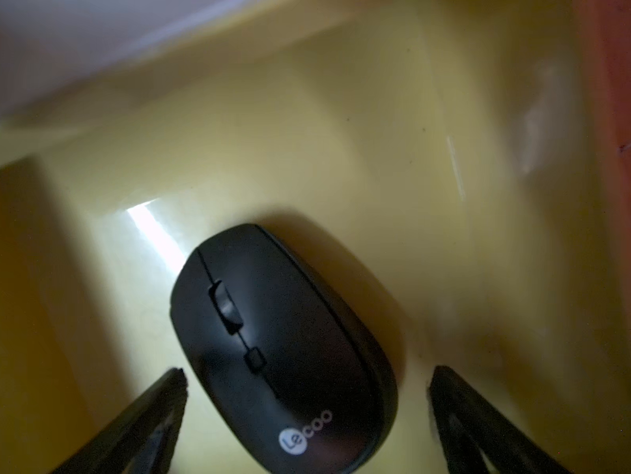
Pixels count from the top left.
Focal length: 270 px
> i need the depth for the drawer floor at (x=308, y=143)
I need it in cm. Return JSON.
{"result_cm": 10.5}
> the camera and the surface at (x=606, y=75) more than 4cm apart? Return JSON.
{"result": true}
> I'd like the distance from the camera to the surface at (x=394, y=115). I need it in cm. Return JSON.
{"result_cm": 10.1}
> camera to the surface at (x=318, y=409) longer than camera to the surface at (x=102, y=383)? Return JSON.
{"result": false}
